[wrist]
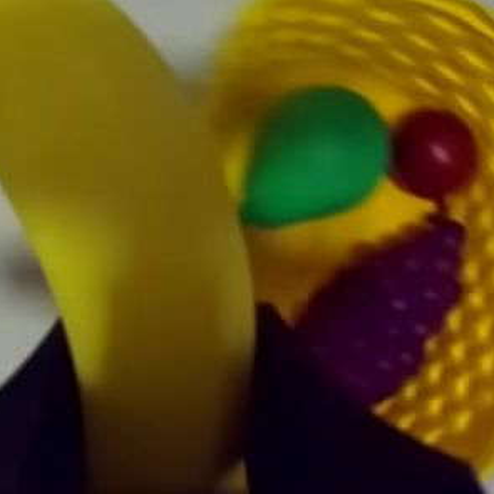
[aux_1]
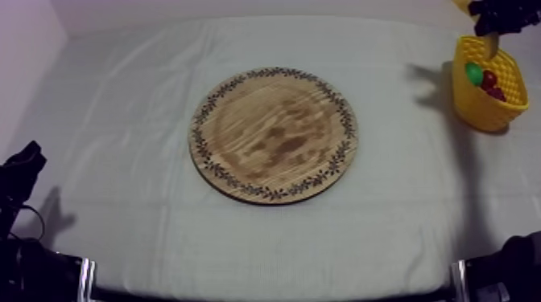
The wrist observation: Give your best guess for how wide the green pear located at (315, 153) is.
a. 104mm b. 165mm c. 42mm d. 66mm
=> d
